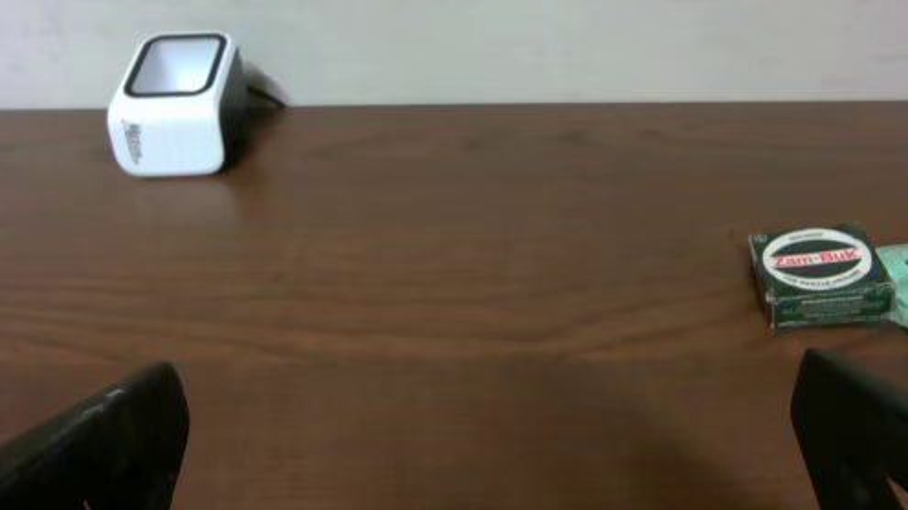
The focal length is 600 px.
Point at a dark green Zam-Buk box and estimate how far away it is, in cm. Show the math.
Position in the image: (824, 283)
Edge pixels: (758, 283), (885, 270)
Span in the image = sqrt((885 - 758)^2 + (283 - 270)^2) = 128 px
Physical span: about 7.2 cm
Distance from the camera = focal length * physical span / span in the image = 600 * 7.2 / 128 = 33.8 cm
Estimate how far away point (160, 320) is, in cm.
35.3
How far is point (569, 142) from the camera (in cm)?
54.3
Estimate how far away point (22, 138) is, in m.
0.568
